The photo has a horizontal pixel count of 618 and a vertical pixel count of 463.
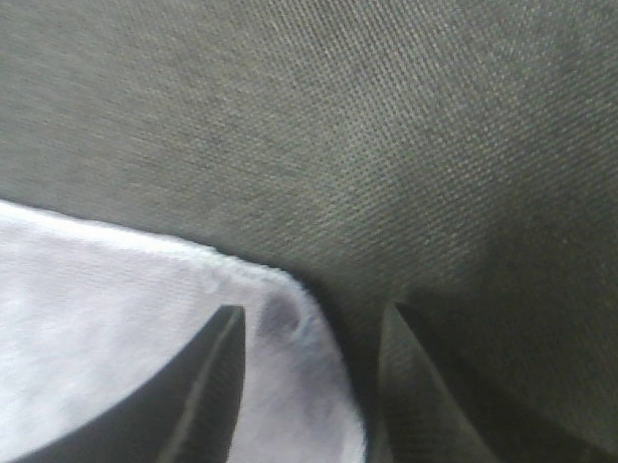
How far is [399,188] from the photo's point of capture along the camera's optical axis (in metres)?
0.139

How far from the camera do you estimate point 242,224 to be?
0.143 m

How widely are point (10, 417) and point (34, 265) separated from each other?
4.4 cm

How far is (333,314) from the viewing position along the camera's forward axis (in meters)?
0.140

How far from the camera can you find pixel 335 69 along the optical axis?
145 mm

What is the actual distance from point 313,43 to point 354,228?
0.056 meters

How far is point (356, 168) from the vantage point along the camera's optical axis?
141 mm

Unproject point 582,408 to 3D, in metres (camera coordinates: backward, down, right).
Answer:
(-0.131, 0.045, 0.069)

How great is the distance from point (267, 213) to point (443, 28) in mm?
74

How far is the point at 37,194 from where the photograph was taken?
0.504 feet

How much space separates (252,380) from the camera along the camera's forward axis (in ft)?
0.465

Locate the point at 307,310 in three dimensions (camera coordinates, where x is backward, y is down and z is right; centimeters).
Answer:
(-14.1, 2.2, 0.0)

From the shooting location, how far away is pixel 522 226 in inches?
5.35

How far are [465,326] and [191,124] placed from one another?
97mm

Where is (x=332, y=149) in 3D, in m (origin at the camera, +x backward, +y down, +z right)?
(-0.143, -0.024, 0.007)

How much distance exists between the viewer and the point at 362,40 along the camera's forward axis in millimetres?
146

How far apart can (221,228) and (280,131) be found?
33 millimetres

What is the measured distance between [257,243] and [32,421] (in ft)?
0.272
